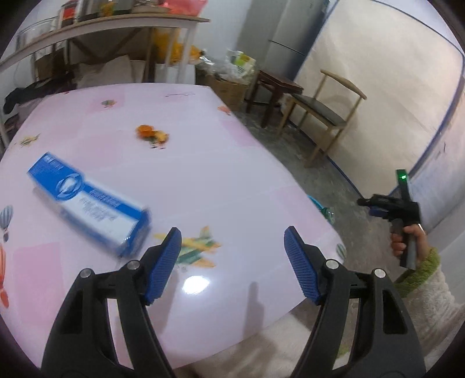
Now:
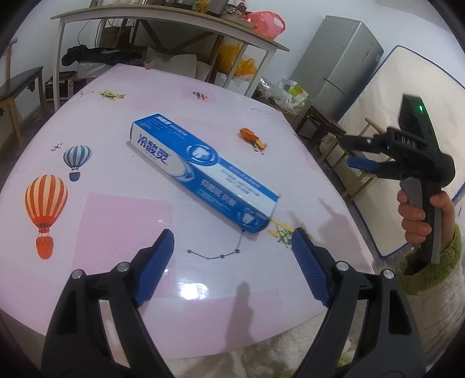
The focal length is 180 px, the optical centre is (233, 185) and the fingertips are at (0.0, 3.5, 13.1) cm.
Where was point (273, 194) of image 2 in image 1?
[134, 210]
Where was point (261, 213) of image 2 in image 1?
[112, 241]
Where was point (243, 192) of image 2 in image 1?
[97, 219]
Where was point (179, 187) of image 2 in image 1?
[66, 222]
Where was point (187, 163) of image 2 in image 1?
[55, 202]
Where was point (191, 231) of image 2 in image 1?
[75, 267]
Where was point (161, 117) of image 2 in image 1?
[47, 155]
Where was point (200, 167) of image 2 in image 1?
[64, 202]
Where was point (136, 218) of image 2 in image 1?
[41, 264]
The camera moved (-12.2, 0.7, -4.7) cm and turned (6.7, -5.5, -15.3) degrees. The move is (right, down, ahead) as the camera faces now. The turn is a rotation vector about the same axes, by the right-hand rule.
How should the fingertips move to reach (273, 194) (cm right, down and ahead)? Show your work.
Same point in image 1: (134, 210)
Lens distortion: too large to triangulate
Depth ≈ 19.1 cm
Right of the camera = (x - centre x) · depth / focal length = (273 - 233) · 19.1 / 180 = 4.2 cm
Down from the camera = (y - centre y) · depth / focal length = (194 - 185) · 19.1 / 180 = 1.0 cm
From the fingertips = (right, down, depth) - fingertips = (4.2, 1.0, 19.1) - (0.0, 3.5, 13.1) = (4.2, -2.5, 6.0) cm
Between the fingers? no
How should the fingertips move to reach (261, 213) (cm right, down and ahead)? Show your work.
Same point in image 1: (112, 241)
Lens distortion: too large to triangulate
Depth ≈ 16.7 cm
Right of the camera = (x - centre x) · depth / focal length = (261 - 233) · 16.7 / 180 = 2.6 cm
Down from the camera = (y - centre y) · depth / focal length = (213 - 185) · 16.7 / 180 = 2.6 cm
From the fingertips = (right, down, depth) - fingertips = (2.6, 2.6, 16.7) - (0.0, 3.5, 13.1) = (2.6, -0.9, 3.6) cm
Between the fingers? no
